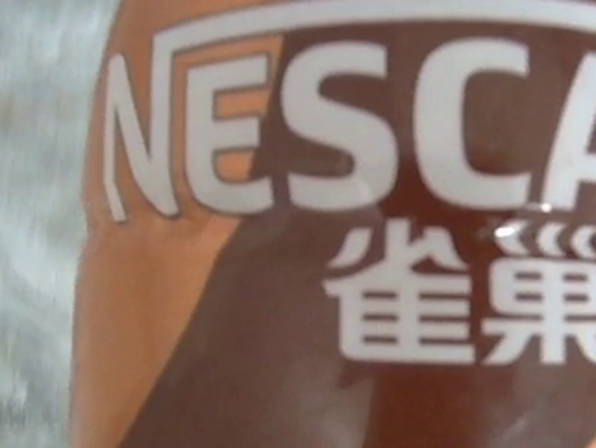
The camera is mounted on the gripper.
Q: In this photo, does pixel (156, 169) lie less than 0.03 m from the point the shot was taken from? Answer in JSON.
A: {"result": false}
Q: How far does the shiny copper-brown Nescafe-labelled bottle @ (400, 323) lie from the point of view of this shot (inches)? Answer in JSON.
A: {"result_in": 2.1}
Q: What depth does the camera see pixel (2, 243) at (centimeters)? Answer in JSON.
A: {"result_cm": 31.2}
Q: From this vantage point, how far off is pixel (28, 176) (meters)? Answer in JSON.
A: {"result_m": 0.327}
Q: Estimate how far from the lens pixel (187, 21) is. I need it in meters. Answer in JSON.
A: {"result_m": 0.064}
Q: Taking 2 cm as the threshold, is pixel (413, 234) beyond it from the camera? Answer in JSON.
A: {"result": true}
